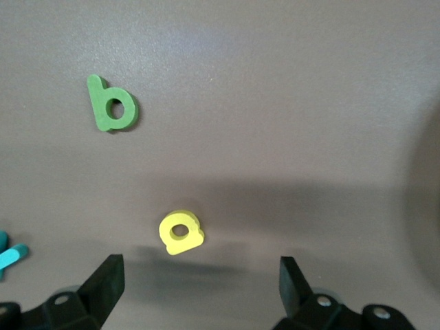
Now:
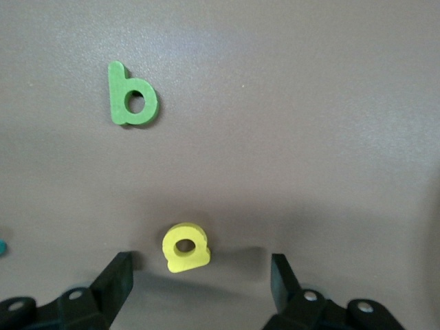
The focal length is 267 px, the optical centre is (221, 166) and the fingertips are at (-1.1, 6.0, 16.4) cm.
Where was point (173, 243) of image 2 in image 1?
[169, 229]
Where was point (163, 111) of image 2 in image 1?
[142, 113]
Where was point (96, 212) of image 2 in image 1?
[98, 211]
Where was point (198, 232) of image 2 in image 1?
[189, 217]
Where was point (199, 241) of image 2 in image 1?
[191, 225]
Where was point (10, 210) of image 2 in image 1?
[26, 218]
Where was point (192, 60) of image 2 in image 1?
[161, 63]
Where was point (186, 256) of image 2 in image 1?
[182, 239]
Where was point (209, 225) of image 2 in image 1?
[199, 209]
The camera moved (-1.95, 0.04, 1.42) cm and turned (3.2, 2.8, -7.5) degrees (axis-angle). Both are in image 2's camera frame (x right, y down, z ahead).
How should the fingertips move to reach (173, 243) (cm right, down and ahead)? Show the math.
In image 1: (169, 229)
Lens distortion: small
With the camera's turn undone = (169, 229) rotated by (-3.2, -2.8, 7.5) degrees = (145, 237)
Parallax in x = 145 - 173 = -28 px
Pixels from centre = 145 - 221 = -76 px
Depth = (focal length * move right - pixels from centre * move ahead) / parallax = (267 * (-1.95) - (-76) * 1.42) / (-28) = (-520.65 - (-107.92)) / (-28) = -412.73 / (-28) = 14.7 cm
Right of the camera = (x - centre x) * depth / focal length = (173 - 221) * 14.7 / 267 = -2.6 cm
Down from the camera = (y - centre y) * depth / focal length = (243 - 166) * 14.7 / 267 = 4.2 cm
From the fingertips = (right, down, depth) - fingertips = (-2.6, 4.2, 14.7) - (-1.1, 6.0, 16.4) = (-1.5, -1.8, -1.7) cm
Is that point where the fingertips would close? no
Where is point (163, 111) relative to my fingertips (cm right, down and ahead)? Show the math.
In image 1: (142, 113)
Lens distortion: small
With the camera's turn undone = (142, 113) rotated by (-3.2, -2.8, 7.5) degrees = (135, 117)
Parallax in x = 135 - 163 = -28 px
Pixels from centre = 135 - 221 = -86 px
Depth = (focal length * move right - pixels from centre * move ahead) / parallax = (267 * (-1.95) - (-86) * 1.42) / (-28) = (-520.65 - (-122.12)) / (-28) = -398.53 / (-28) = 14.2 cm
Right of the camera = (x - centre x) * depth / focal length = (163 - 221) * 14.2 / 267 = -3.1 cm
Down from the camera = (y - centre y) * depth / focal length = (111 - 166) * 14.2 / 267 = -2.9 cm
From the fingertips = (right, down, depth) - fingertips = (-3.1, -2.9, 14.2) - (-1.1, 6.0, 16.4) = (-2.0, -8.9, -2.2) cm
Is that point where the fingertips would close? no
